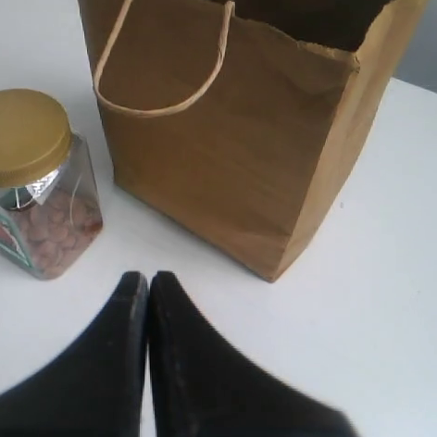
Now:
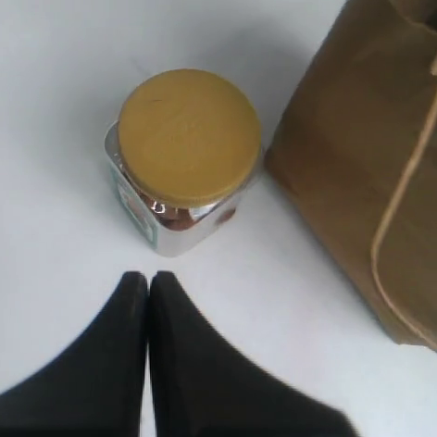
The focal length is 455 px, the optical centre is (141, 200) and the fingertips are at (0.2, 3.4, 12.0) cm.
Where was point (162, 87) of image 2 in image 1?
out of view
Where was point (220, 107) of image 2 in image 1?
[30, 104]
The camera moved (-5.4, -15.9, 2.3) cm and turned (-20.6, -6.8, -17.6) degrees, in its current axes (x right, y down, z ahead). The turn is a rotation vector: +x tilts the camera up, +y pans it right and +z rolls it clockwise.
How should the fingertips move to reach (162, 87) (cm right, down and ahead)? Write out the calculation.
In image 1: out of view, so can't triangulate
Estimated depth ≈ 30.8 cm
Right of the camera = (x - centre x) * depth / focal length = (162 - 141) * 30.8 / 455 = 1.4 cm
Down from the camera = (y - centre y) * depth / focal length = (87 - 200) * 30.8 / 455 = -7.6 cm
Offset = (right, down, depth) - fingertips = (1.4, -7.6, 30.8) - (0.2, 3.4, 12.0) = (1.2, -11.0, 18.8) cm
Between the fingers? no
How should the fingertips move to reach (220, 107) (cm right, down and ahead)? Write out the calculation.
In image 1: (30, 104)
Lens distortion: small
With the camera's turn undone = (30, 104) rotated by (20.6, 6.8, 17.6) degrees = (138, -111)
Parallax in y = -111 - 107 = -218 px
Pixels from centre = -111 - 200 = -311 px
Depth = (focal length * move down - pixels from centre * move ahead) / parallax = (455 * (-15.9) - (-311) * 2.3) / (-218) = (-7234.5 - (-715.3)) / (-218) = -6519.2 / (-218) = 29.9 cm
Right of the camera = (x - centre x) * depth / focal length = (220 - 141) * 29.9 / 455 = 5.2 cm
Down from the camera = (y - centre y) * depth / focal length = (107 - 200) * 29.9 / 455 = -6.1 cm
Offset = (right, down, depth) - fingertips = (5.2, -6.1, 29.9) - (0.2, 3.4, 12.0) = (5.0, -9.5, 17.9) cm
Between the fingers? no
